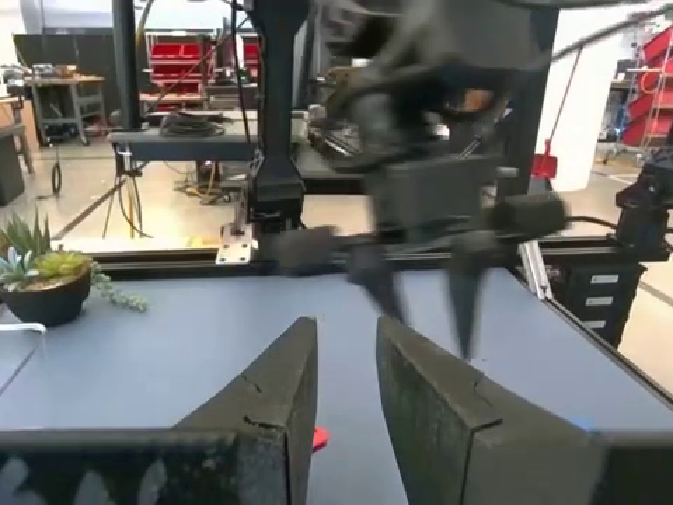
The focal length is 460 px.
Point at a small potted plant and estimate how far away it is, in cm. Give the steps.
Pixel: (42, 279)
Edges: (23, 320), (78, 253)
Apparent size = √((78 − 23)² + (320 − 253)²) = 87 px
Actual size ≈ 9.8 cm
Depth = focal length × actual size ÷ apparent size = 460 × 9.8 ÷ 87 = 51.8 cm
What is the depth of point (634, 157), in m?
4.944
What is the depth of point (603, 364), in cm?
47.7
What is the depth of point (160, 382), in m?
0.452
